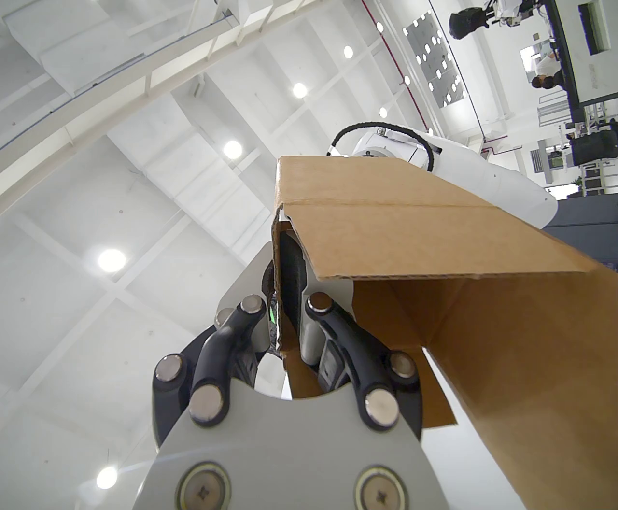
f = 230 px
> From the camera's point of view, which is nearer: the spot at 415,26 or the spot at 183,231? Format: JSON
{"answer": "spot at 183,231"}
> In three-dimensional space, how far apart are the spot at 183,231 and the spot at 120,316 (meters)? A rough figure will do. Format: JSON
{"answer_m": 1.4}
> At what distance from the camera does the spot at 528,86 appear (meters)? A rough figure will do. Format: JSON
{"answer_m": 5.8}
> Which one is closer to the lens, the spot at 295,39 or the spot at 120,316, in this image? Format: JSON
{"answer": "spot at 120,316"}
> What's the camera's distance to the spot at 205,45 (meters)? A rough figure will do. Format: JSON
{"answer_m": 3.4}
